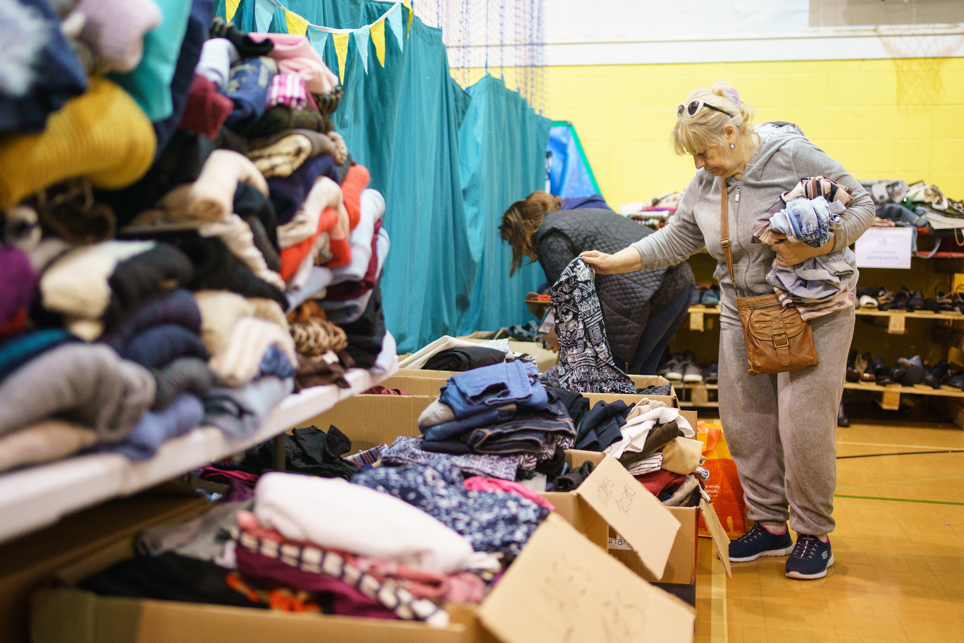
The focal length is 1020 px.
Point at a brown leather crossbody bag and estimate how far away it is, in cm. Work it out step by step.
Position in the image: (768, 322)
Endpoints: (722, 181), (791, 368)
Apparent size = √((791 − 722)² + (368 − 181)²) = 199 px
Physical size ≈ 59.6 cm
Depth = focal length × physical size ÷ apparent size = 1020 × 59.6 ÷ 199 = 305.5 cm
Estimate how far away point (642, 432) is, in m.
2.60
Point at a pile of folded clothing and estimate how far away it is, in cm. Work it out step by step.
Position in the image: (337, 545)
Endpoints: (79, 583), (550, 510)
Apparent size = √((550 − 79)² + (583 − 510)²) = 477 px
Physical size ≈ 77.7 cm
Depth = focal length × physical size ÷ apparent size = 1020 × 77.7 ÷ 477 = 166.2 cm
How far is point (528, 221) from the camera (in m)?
4.04
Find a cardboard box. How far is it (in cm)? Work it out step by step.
Position in the image: (374, 418)
Endpoints: (296, 427), (435, 398)
Apparent size = √((435 − 296)² + (427 − 398)²) = 142 px
Physical size ≈ 37.9 cm
Depth = focal length × physical size ÷ apparent size = 1020 × 37.9 ÷ 142 = 272.2 cm
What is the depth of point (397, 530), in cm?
166.2
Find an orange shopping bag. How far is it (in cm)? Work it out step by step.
Position in the image: (722, 481)
Endpoints: (710, 424), (735, 537)
Apparent size = √((735 − 710)² + (537 − 424)²) = 116 px
Physical size ≈ 39.8 cm
Depth = focal length × physical size ÷ apparent size = 1020 × 39.8 ÷ 116 = 350.0 cm
